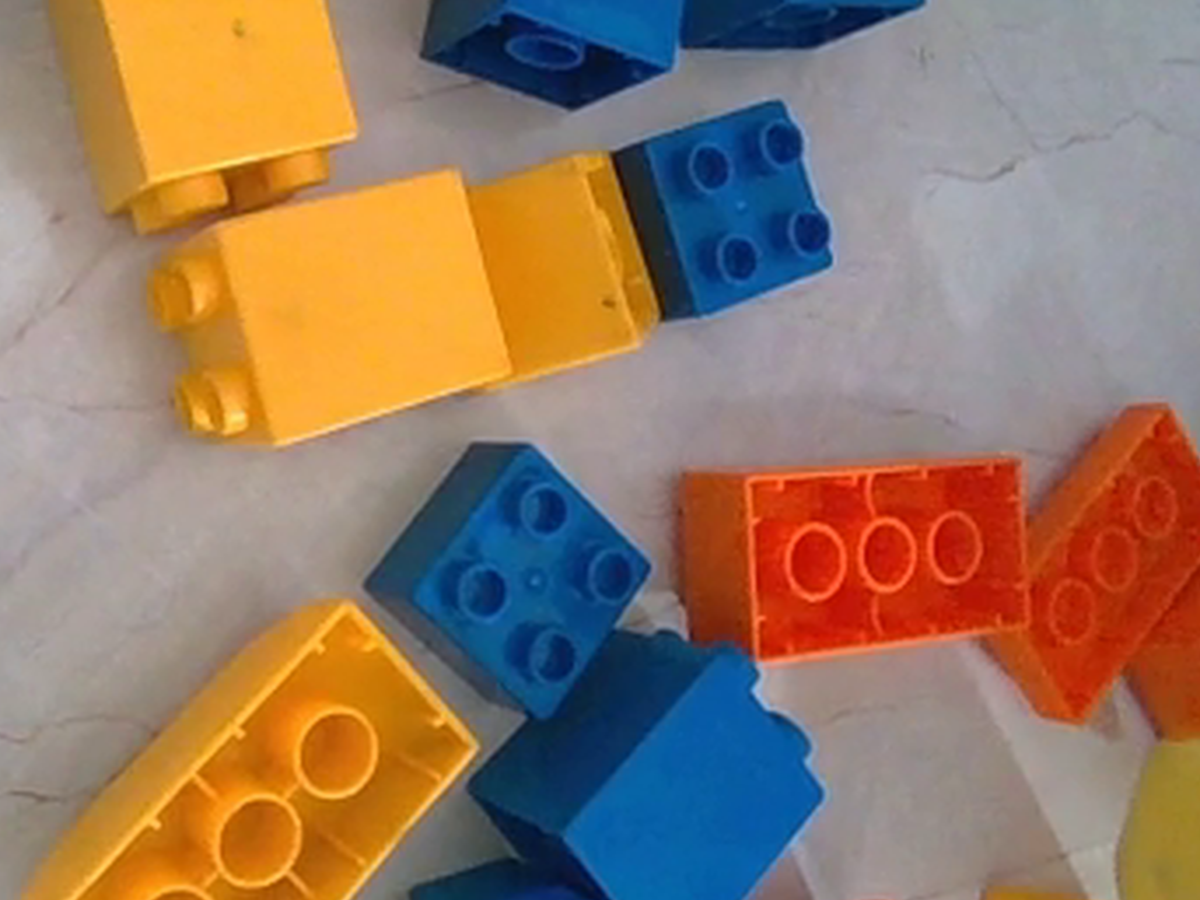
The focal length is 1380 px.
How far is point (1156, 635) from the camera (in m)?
0.282
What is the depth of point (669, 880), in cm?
20.5
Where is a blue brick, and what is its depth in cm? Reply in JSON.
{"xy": [673, 789], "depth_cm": 20.7}
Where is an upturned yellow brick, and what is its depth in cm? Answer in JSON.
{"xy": [246, 838], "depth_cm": 19.3}
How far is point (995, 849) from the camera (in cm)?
27.2
